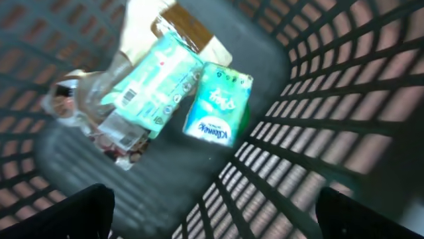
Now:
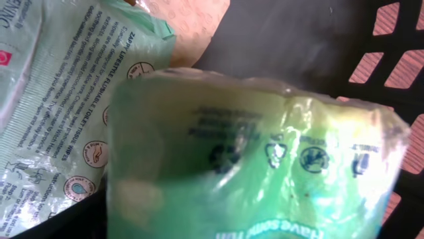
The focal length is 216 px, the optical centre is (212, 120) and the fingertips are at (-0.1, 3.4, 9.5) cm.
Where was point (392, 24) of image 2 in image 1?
[295, 74]
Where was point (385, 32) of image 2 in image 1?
[293, 77]
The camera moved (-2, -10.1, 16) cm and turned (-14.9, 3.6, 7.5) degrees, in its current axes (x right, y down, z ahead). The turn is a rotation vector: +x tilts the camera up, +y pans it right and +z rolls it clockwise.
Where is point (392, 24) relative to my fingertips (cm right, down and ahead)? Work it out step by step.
In image 1: (295, 74)
Lens distortion: small
Without the rotation = (295, 74) rotated by (14.9, -3.6, -7.5) degrees = (276, 1)
Disparity in x = 276 - 392 = -116 px
Pixels from centre = 276 - 212 = 64 px
Depth = (focal length * move right - pixels from centre * move ahead) / disparity = (216 * (-2) - 64 * 16) / (-116) = (-432 - 1024) / (-116) = -1456 / (-116) = 12.6 cm
Right of the camera: about 10.7 cm
Down from the camera: about -5.6 cm
Offset = (right, down, depth) - fingertips = (10.7, -5.6, 12.6) - (-0.1, 3.4, 9.5) = (10.8, -9.0, 3.1) cm
If I closed now, would that point be between the fingertips? no
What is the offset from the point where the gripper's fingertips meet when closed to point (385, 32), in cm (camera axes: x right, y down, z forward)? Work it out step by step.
In image 1: (293, 77)
Lens distortion: small
Without the rotation = (293, 77) rotated by (14.9, -3.6, -7.5) degrees = (274, 5)
Disparity in x = 274 - 385 = -111 px
Pixels from centre = 274 - 212 = 62 px
Depth = (focal length * move right - pixels from centre * move ahead) / disparity = (216 * (-2) - 62 * 16) / (-111) = (-432 - 992) / (-111) = -1424 / (-111) = 12.8 cm
Right of the camera: about 10.4 cm
Down from the camera: about -5.3 cm
Offset = (right, down, depth) - fingertips = (10.4, -5.3, 12.8) - (-0.1, 3.4, 9.5) = (10.5, -8.7, 3.3) cm
If I closed now, would that point be between the fingertips? no
